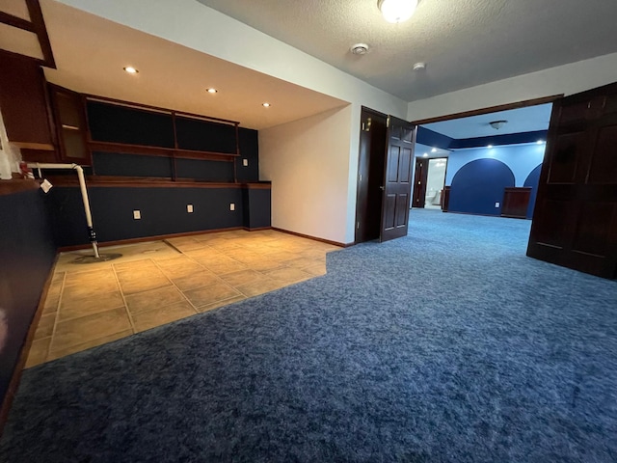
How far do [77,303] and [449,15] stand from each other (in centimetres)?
375

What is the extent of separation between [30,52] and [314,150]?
3136mm

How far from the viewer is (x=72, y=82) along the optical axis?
2.83 meters

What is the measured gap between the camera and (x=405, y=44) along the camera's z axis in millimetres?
2430

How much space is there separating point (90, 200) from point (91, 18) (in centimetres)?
249

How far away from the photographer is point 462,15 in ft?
6.57

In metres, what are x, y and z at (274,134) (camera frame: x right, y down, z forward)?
(-0.67, -1.89, 4.72)

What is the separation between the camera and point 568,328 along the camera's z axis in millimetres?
1636

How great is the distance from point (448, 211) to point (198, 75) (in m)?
8.84

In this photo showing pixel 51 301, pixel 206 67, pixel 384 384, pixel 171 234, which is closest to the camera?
pixel 384 384

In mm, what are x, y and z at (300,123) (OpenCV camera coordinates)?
(-139, -1829, 4125)

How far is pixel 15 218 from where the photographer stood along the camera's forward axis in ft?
4.92

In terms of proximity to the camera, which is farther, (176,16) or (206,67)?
(206,67)

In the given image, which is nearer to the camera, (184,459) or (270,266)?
(184,459)

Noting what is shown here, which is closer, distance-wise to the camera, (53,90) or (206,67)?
(206,67)

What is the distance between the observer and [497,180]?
25.3ft

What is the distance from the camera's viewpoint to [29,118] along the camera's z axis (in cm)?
236

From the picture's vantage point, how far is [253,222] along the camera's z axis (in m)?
4.88

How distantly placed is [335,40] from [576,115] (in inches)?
112

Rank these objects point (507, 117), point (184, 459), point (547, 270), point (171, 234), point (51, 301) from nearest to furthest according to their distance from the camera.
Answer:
point (184, 459) < point (51, 301) < point (547, 270) < point (171, 234) < point (507, 117)

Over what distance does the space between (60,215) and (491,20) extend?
5.13m

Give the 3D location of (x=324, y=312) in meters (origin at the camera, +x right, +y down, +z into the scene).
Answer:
(0.12, 0.59, 1.78)

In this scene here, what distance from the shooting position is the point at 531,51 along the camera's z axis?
99.5 inches
